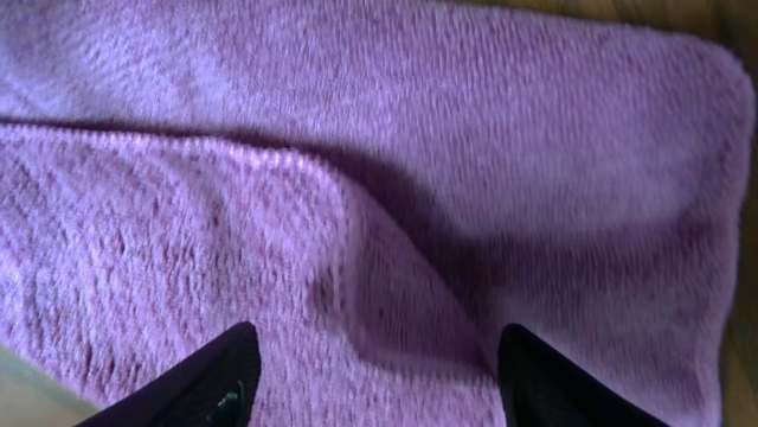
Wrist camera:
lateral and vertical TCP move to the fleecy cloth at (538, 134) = 3.7 centimeters to the right / 5.1 centimeters up
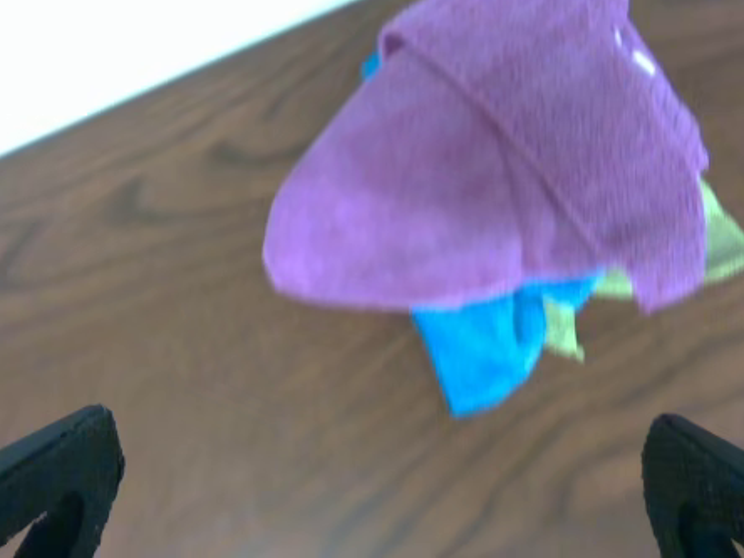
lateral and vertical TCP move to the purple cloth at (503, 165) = 5.8 centimeters to the right / 0.3 centimeters up
